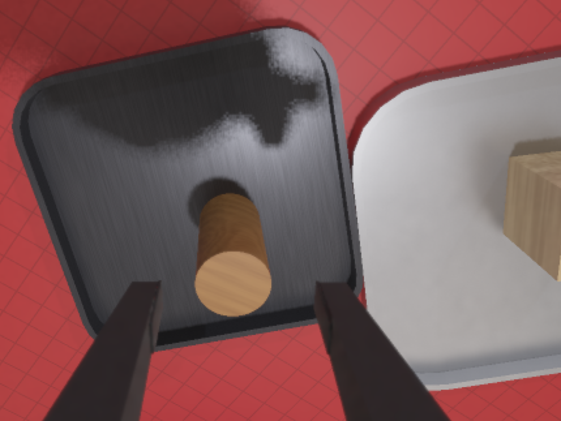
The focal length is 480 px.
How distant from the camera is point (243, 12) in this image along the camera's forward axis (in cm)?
20.0

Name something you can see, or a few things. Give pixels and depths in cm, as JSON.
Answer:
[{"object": "cylinder", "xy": [231, 257], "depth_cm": 18.7}, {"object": "tray", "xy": [187, 150], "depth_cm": 22.1}]

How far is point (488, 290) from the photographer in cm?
27.6

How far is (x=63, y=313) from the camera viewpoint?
256mm

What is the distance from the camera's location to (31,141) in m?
0.209

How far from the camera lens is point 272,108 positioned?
21.8 cm
